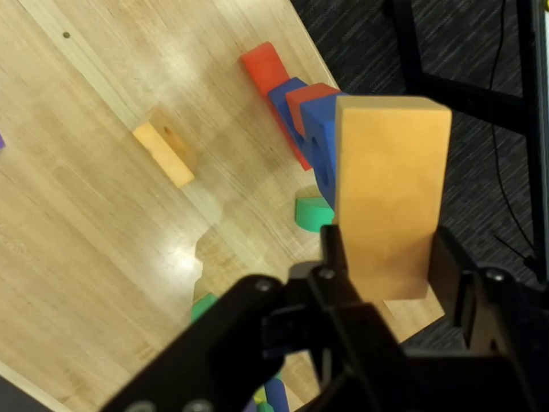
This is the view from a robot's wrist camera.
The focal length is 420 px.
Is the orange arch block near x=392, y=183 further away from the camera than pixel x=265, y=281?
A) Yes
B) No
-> A
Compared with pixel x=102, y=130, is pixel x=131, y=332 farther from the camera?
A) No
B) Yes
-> B
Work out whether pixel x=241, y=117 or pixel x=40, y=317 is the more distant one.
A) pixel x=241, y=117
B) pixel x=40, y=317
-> B
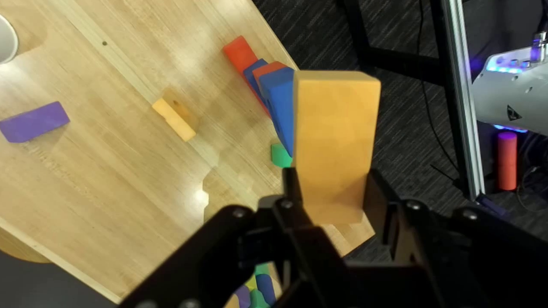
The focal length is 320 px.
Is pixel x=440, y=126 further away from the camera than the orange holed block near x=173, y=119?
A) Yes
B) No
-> A
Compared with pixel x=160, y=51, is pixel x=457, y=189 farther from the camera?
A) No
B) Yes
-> B
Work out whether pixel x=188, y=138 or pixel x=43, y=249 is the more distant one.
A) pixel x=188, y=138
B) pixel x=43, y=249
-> B
